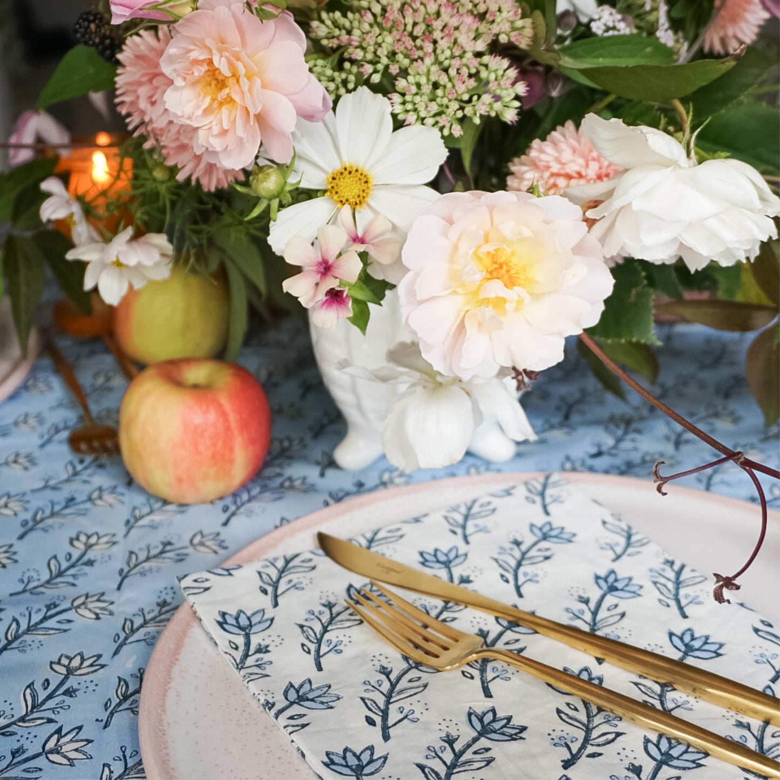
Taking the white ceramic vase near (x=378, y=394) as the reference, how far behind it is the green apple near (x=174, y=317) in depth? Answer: 9.8 cm
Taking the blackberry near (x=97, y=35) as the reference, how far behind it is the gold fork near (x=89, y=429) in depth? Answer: 9.1 cm
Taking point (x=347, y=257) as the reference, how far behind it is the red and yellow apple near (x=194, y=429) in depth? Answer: 12.8 cm
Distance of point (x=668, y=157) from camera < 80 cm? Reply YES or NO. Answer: YES
